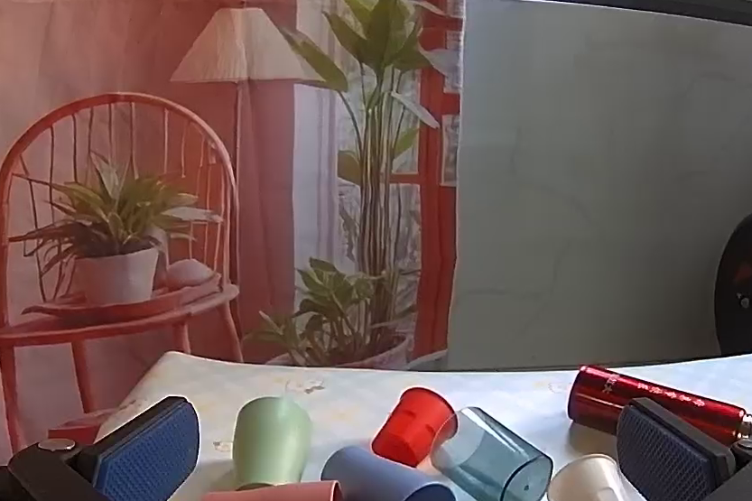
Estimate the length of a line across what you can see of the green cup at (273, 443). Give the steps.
Real span ≈ 6.7 cm
Edges: (233, 443), (310, 443)
Apparent span = 310 - 233 = 77 px
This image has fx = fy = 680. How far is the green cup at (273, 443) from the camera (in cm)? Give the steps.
Distance = focal length × real span / apparent span = 680 × 6.7 / 77 = 59.2 cm
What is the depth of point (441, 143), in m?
1.337
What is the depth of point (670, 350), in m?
1.827
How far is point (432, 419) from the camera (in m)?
0.602
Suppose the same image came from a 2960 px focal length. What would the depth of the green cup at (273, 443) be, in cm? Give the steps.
Distance = focal length × real span / apparent span = 2960 × 6.7 / 77 = 257.6 cm
